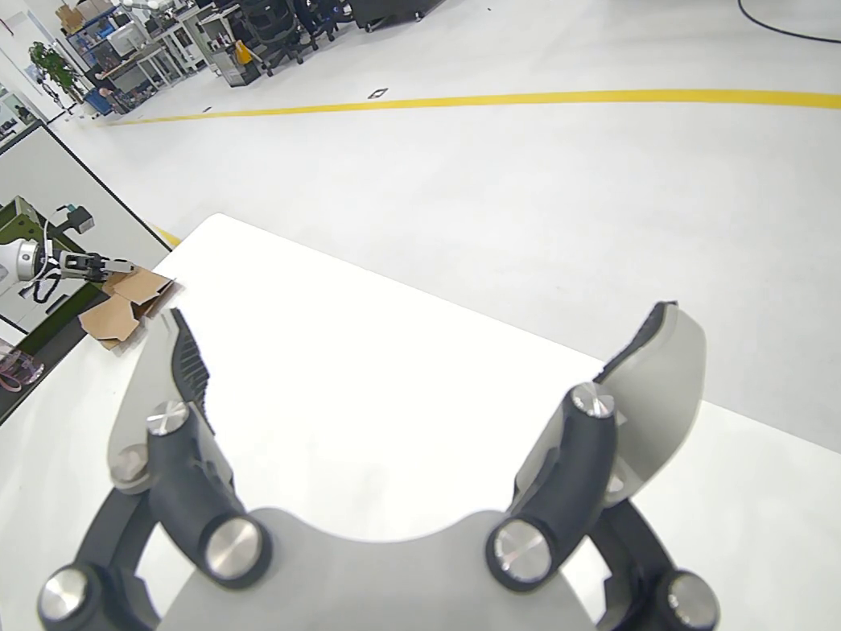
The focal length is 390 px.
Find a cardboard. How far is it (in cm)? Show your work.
Position in the image: (135, 293)
Endpoints: (95, 338), (149, 271)
Apparent span = sqrt((149 - 95)^2 + (338 - 271)^2) = 86 px
Actual span: about 14.3 cm
Distance = focal length * actual span / apparent span = 390 * 14.3 / 86 = 64.8 cm
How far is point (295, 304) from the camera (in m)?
0.523
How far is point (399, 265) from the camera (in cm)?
143.1
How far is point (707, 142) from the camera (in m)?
1.284
